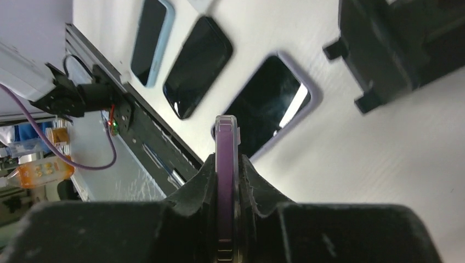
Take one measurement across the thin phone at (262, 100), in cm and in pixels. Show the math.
True span ≈ 7.2 cm
Endpoints: (247, 83), (288, 130)
Apparent span = sqrt((288 - 247)^2 + (130 - 83)^2) = 62 px
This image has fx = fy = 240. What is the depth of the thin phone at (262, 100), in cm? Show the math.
Depth = focal length * true span / apparent span = 240 * 7.2 / 62 = 27.9 cm
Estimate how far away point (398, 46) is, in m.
0.116
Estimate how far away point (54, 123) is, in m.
0.944
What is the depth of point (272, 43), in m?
0.262
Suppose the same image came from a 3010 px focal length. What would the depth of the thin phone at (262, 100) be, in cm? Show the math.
Depth = focal length * true span / apparent span = 3010 * 7.2 / 62 = 349.5 cm
